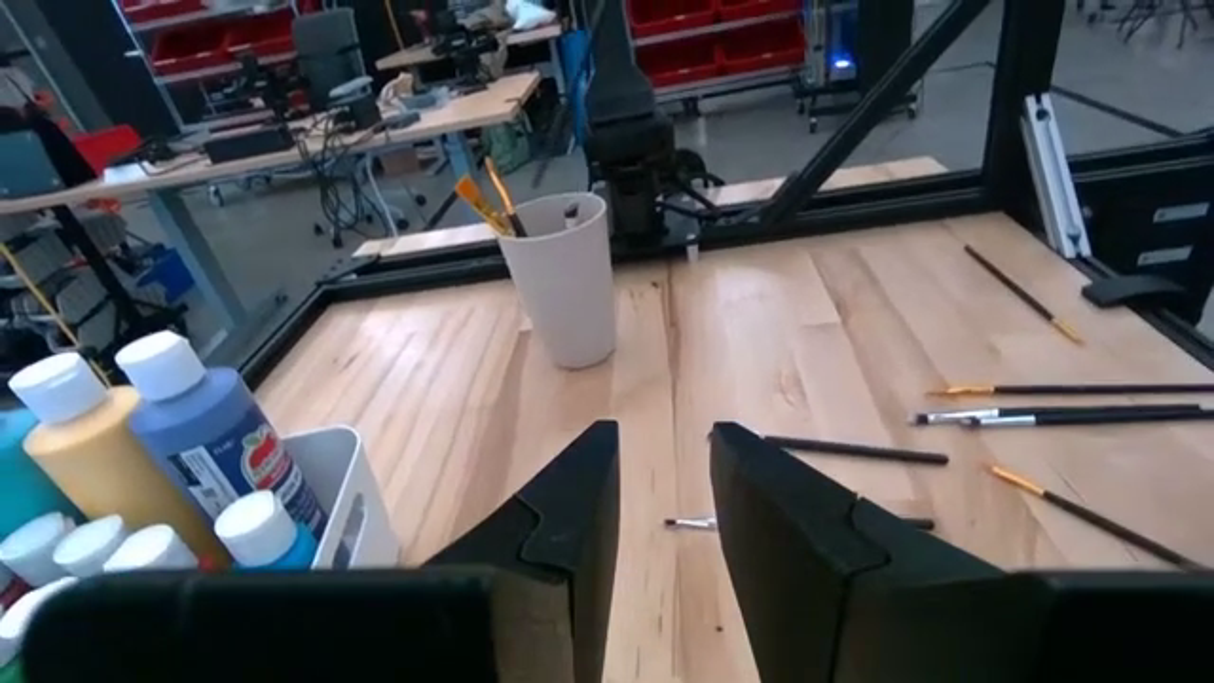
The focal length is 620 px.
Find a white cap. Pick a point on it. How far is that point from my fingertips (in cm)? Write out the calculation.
Where the fingertips would meet: at (669, 454), depth ≈ 11.0 cm
White cap: at (162, 367), depth ≈ 27.0 cm
Forward = object depth − fingertip depth = 27.0 − 11.0 = 16.0 cm
Right of the fingertips ≈ -21.0 cm
Down from the fingertips ≈ -1.0 cm
Straight-line distance = √(forward² + right² + down²) = √(16.0² + (-21.0)² + (-1.0)²) = 26.4 cm
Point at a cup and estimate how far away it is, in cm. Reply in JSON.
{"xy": [558, 258], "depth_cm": 43.3}
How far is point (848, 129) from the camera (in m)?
0.57
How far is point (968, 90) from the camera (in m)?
3.80
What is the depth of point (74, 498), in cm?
28.4
